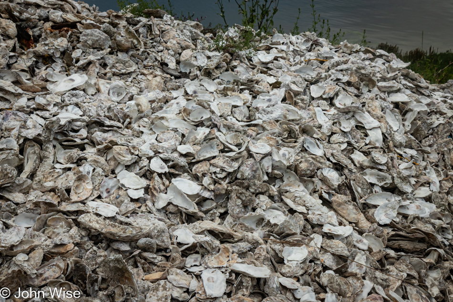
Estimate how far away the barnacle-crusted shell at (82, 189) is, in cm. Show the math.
Endpoints: (80, 173), (80, 201)
Real span ~ 18.4 cm
Span in pixels = 201 - 173 = 28 px
Focal length ~ 300 px
Distance = focal length * real span / span in pixels = 300 * 18.4 / 28 = 197.1 cm
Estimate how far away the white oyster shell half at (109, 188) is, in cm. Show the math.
Endpoints: (108, 177), (108, 197)
Real span ~ 14.0 cm
Span in pixels = 197 - 177 = 20 px
Distance = focal length * real span / span in pixels = 300 * 14.0 / 20 = 210.0 cm
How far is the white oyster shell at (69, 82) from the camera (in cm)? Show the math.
Endpoints: (49, 90), (87, 77)
Real span ~ 39.1 cm
Span in pixels = sqrt((87 - 49)**2 + (90 - 77)**2) = 40 px
Distance = focal length * real span / span in pixels = 300 * 39.1 / 40 = 293.2 cm
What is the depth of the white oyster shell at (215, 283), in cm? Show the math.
Endpoints: (213, 268), (213, 297)
Real span ~ 15.6 cm
Span in pixels = 297 - 268 = 29 px
Distance = focal length * real span / span in pixels = 300 * 15.6 / 29 = 161.4 cm
